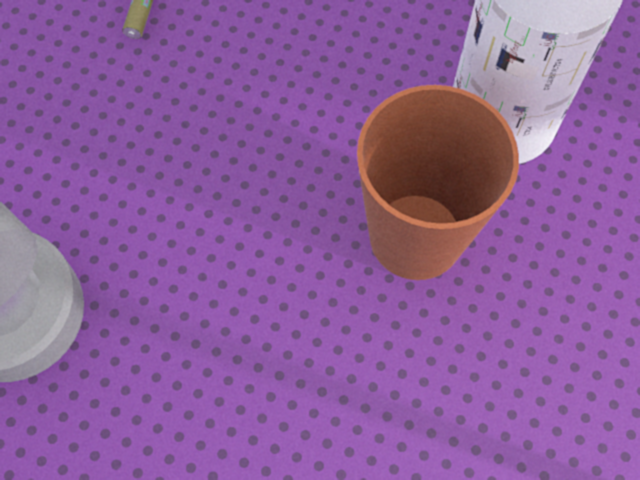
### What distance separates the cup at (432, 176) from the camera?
about 22.5 inches

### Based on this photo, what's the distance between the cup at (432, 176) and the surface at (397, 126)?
about 2.5 inches

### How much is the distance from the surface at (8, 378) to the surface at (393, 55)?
about 13.3 inches

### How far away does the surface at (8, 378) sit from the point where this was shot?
about 21.2 inches

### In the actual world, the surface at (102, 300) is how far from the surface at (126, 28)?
about 7.8 inches

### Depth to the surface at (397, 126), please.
about 20.5 inches

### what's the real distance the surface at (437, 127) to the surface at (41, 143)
about 10.7 inches

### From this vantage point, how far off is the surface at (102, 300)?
about 22.5 inches

